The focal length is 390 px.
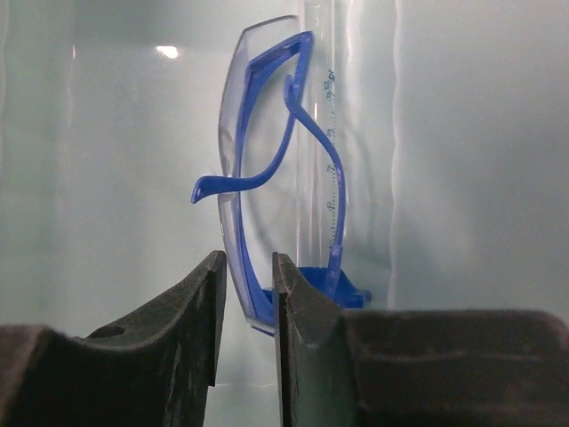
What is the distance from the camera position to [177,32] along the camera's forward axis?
0.206 m

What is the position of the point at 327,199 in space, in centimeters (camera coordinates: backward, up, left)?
(-21.3, 0.8, -2.3)

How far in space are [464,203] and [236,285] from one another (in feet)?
0.478

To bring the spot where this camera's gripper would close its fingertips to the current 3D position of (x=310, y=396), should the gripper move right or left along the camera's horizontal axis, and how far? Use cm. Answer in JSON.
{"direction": "right", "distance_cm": 1.8}

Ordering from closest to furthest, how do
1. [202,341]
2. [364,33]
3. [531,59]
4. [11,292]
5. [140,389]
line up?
[140,389] → [202,341] → [11,292] → [364,33] → [531,59]

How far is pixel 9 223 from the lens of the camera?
0.194 m

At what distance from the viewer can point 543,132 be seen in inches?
9.65

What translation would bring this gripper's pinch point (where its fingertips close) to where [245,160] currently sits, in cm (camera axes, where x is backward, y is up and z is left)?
(-6.1, 4.7, 0.8)

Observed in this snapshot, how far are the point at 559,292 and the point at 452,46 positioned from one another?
16.4cm

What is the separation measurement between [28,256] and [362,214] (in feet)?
0.602

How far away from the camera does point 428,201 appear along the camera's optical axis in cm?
23.2

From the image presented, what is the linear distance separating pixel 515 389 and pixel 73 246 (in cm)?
21.1

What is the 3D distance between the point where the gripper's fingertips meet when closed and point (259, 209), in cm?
6.5

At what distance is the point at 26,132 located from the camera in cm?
19.5

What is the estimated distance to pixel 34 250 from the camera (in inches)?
7.70

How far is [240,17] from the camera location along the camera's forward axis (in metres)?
0.210

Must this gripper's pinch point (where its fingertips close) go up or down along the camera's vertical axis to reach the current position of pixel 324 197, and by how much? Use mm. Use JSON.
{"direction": "up", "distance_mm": 27}

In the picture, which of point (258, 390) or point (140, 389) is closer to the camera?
point (140, 389)

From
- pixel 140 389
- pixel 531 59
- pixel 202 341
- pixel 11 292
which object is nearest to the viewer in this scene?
pixel 140 389

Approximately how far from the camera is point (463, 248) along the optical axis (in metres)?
0.235

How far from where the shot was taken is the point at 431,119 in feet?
0.763

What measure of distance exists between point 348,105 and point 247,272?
11.1 cm

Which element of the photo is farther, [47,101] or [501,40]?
[501,40]

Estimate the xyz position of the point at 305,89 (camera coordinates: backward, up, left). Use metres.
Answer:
(-0.216, 0.069, -0.011)

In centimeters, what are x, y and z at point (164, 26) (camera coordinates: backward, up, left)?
(-20.5, 10.2, 6.5)

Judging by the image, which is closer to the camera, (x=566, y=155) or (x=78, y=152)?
(x=78, y=152)

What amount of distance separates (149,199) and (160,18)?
0.323ft
